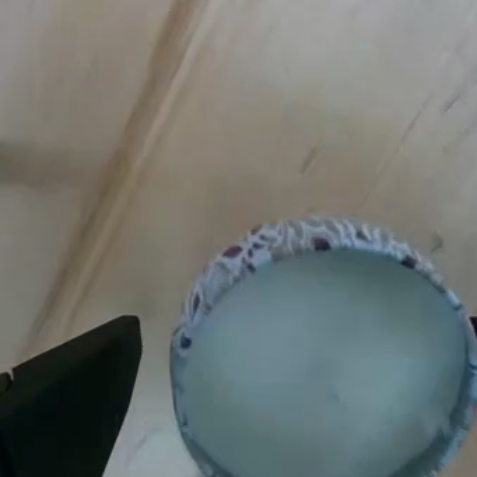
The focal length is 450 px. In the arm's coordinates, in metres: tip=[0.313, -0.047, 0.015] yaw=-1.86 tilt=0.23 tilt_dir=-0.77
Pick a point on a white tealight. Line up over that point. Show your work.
White tealight: at (329, 357)
Spot straight below the gripper: (304, 334)
Gap right in the image ≈ 0.000 m
Gap up in the image ≈ 0.003 m
Image right, in the arm's axes = (cos(yaw), sin(yaw)) = (cos(-1.86), sin(-1.86)) = (-0.285, -0.958)
Image up, in the arm's axes = (-sin(yaw), cos(yaw)) = (0.958, -0.285)
Move = gap right × image right + gap up × image up = 0.000 × (-0.285, -0.958) + 0.003 × (0.958, -0.285) = (0.003, -0.001) m
New position = tip + move = (0.313, -0.047) + (0.003, -0.001) = (0.316, -0.048) m
Length of the move = √(0.003² + (-0.001)²) = 0.003 m
Lined up already (within 0.02 m)? 0.003 < 0.02, so yes
